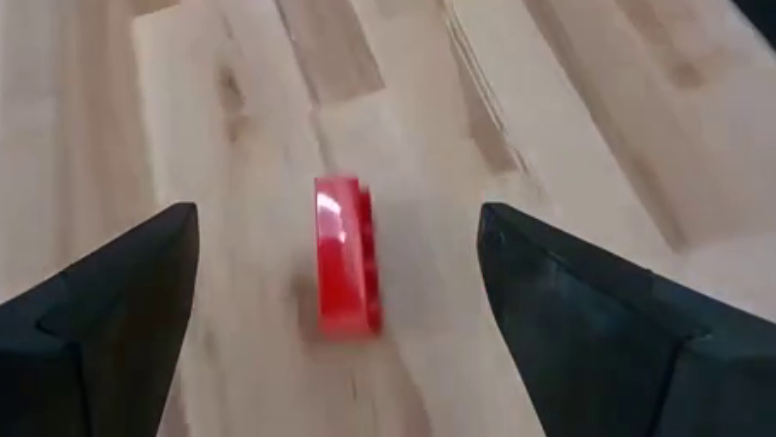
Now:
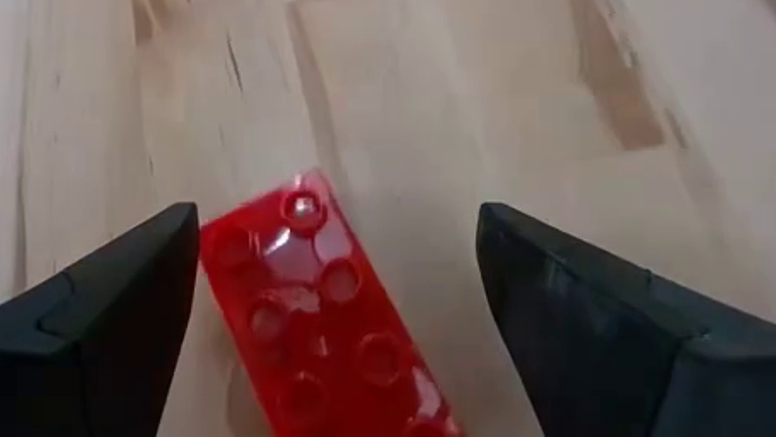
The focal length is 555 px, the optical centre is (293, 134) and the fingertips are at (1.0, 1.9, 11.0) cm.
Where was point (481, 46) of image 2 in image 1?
[416, 125]
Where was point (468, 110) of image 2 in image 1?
[410, 161]
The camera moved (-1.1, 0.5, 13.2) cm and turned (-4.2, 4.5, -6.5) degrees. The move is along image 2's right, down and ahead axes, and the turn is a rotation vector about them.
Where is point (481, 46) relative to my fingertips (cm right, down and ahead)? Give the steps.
Same point in image 1: (416, 125)
Lens distortion: small
Without the rotation = (416, 125) rotated by (4.2, -4.5, 6.5) degrees = (374, 96)
Disparity in x = 374 - 481 = -107 px
Pixels from centre = 374 - 293 = 81 px
Depth = (focal length · move right - pixels from centre · move ahead) / disparity = (555 · (-1.1) - 81 · 13.2) / (-107) = (-610.5 - 1069.2) / (-107) = -1679.7 / (-107) = 15.7 cm
Right of the camera = (x - centre x) · depth / focal length = (481 - 293) · 15.7 / 555 = 5.3 cm
Down from the camera = (y - centre y) · depth / focal length = (46 - 134) · 15.7 / 555 = -2.5 cm
Offset = (right, down, depth) - fingertips = (5.3, -2.5, 15.7) - (1.0, 1.9, 11.0) = (4.3, -4.4, 4.7) cm
Between the fingers? no
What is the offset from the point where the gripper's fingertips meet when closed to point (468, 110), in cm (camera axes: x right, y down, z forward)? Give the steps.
Same point in image 1: (410, 161)
Lens distortion: small
Without the rotation = (410, 161) rotated by (4.2, -4.5, 6.5) degrees = (364, 131)
Disparity in x = 364 - 468 = -104 px
Pixels from centre = 364 - 293 = 71 px
Depth = (focal length · move right - pixels from centre · move ahead) / disparity = (555 · (-1.1) - 71 · 13.2) / (-104) = (-610.5 - 937.2) / (-104) = -1547.7 / (-104) = 14.9 cm
Right of the camera = (x - centre x) · depth / focal length = (468 - 293) · 14.9 / 555 = 4.7 cm
Down from the camera = (y - centre y) · depth / focal length = (110 - 134) · 14.9 / 555 = -0.6 cm
Offset = (right, down, depth) - fingertips = (4.7, -0.6, 14.9) - (1.0, 1.9, 11.0) = (3.7, -2.5, 3.9) cm
Between the fingers? no
